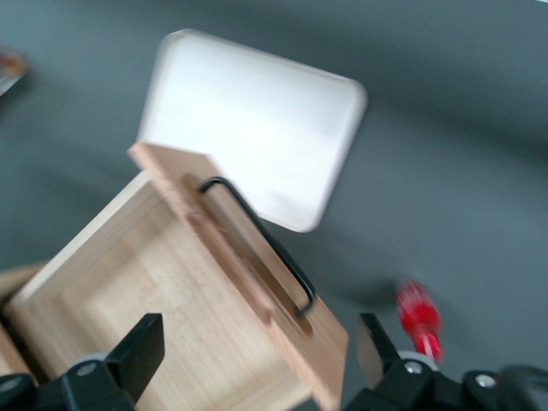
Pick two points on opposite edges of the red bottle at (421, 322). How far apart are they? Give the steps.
Real span ≈ 5.1 cm
Edge pixels: (405, 332), (438, 312)
Span in pixels = √((438 − 405)² + (332 − 312)²) = 39 px
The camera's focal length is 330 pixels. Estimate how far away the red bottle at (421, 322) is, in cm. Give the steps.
Distance from the camera = focal length × real span / span in pixels = 330 × 5.1 / 39 = 43.2 cm
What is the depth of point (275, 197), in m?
0.586
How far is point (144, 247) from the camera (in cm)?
42.0
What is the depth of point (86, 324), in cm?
45.3
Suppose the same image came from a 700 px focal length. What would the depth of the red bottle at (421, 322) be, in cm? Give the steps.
Distance from the camera = focal length × real span / span in pixels = 700 × 5.1 / 39 = 91.5 cm
